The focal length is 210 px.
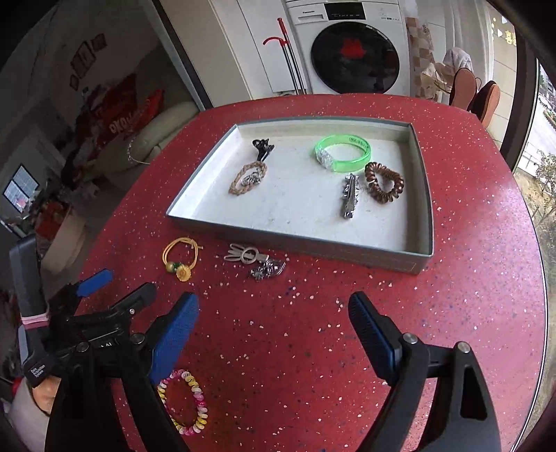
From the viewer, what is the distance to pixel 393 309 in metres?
0.152

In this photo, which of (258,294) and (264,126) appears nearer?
(258,294)

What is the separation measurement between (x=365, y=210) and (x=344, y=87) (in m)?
1.187

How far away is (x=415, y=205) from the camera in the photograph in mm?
191

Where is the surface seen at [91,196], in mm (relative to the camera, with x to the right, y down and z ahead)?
(-2539, -571, 2158)

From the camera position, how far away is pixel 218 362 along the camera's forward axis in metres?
0.169

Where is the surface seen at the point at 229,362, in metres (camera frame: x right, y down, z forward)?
(-0.039, 0.112, 0.167)

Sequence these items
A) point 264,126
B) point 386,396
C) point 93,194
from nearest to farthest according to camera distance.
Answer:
point 386,396
point 264,126
point 93,194

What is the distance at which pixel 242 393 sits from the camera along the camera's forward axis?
0.486ft

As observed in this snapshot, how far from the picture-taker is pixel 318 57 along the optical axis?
0.856 m

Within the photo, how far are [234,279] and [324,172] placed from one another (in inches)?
6.51

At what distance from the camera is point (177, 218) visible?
242 millimetres

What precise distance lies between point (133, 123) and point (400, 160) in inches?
67.05

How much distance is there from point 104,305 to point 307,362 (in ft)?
1.030

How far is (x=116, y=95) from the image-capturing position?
1.417 meters

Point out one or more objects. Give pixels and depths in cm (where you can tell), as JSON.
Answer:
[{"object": "green bangle", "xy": [344, 158]}, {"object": "silver clip", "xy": [349, 199], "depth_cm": 21.1}, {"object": "braided bracelet", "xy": [248, 177]}, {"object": "pink beaded bracelet", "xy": [188, 400]}, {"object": "brown spiral tie", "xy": [384, 182]}, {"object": "grey tray", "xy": [299, 240], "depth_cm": 18.3}]

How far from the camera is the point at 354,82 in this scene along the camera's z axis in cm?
91.7

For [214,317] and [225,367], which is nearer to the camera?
[225,367]
